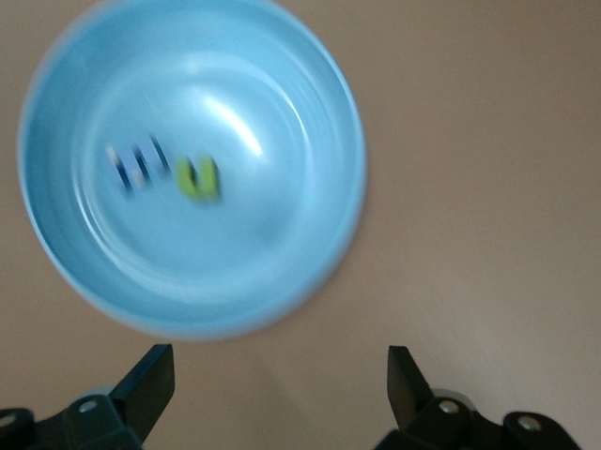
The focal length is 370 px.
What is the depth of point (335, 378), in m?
0.236
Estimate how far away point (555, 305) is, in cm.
23.1
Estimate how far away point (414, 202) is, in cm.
23.0
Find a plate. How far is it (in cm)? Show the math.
Location: (281, 273)
Edges: (19, 170), (365, 170)
Apparent span = 365 − 19 = 346 px
Physical span ≈ 19.9 cm
Distance from the camera = focal length × physical span ÷ apparent span = 370 × 19.9 ÷ 346 = 21.3 cm
